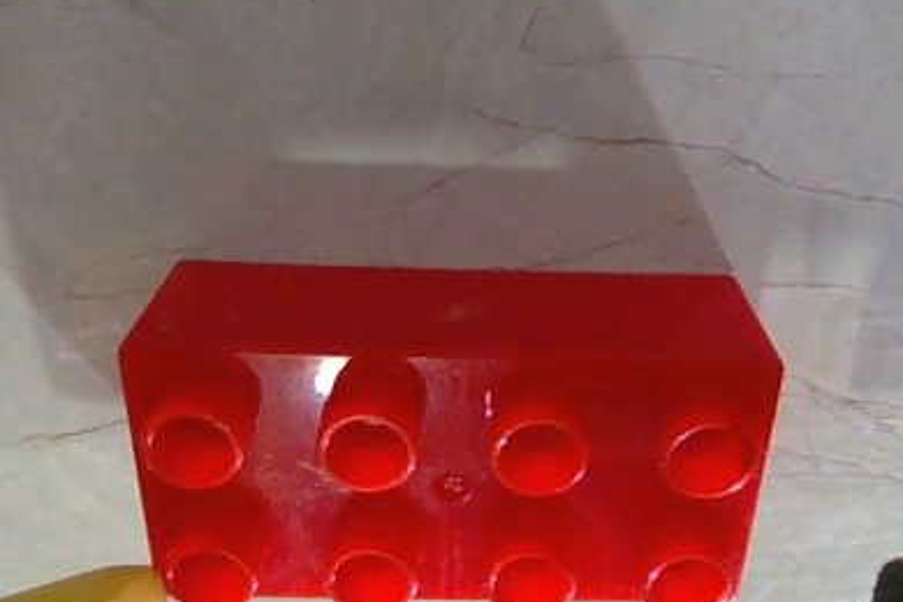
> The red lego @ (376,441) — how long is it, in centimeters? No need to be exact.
6 cm
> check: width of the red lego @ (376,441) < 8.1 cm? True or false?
True
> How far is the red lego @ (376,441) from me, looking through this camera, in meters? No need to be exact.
0.09 m
